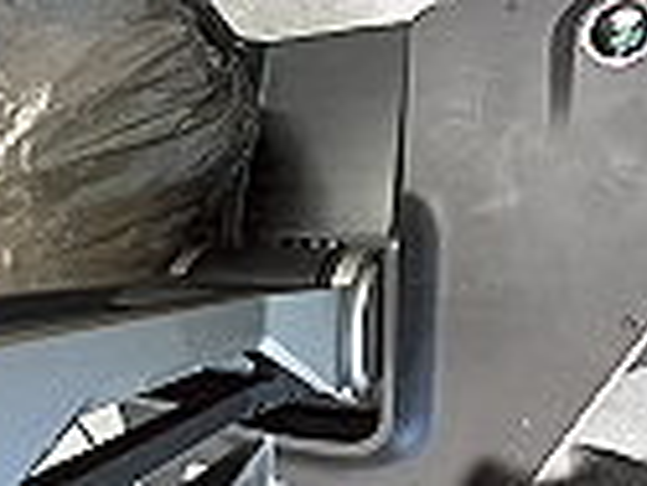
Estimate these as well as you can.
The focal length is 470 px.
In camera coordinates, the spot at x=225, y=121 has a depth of 0.39 m.
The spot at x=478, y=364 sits 0.37 m from the camera.
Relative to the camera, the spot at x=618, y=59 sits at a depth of 0.35 m.
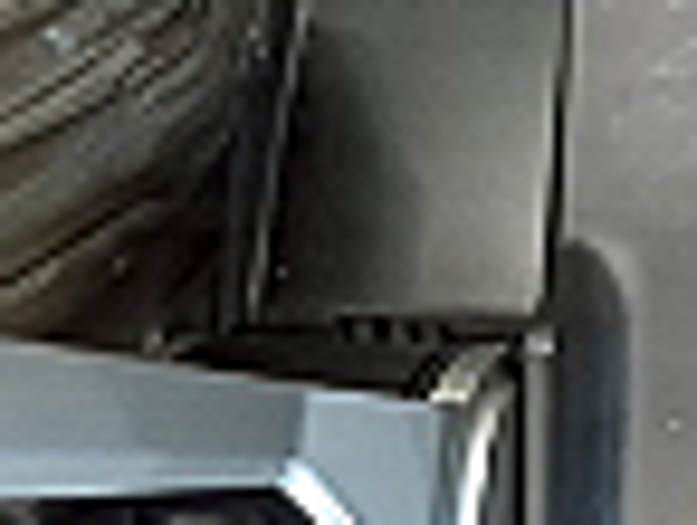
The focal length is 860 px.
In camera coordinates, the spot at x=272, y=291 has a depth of 0.51 m.
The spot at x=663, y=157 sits 0.38 m from the camera.
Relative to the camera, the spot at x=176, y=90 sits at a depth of 0.35 m.
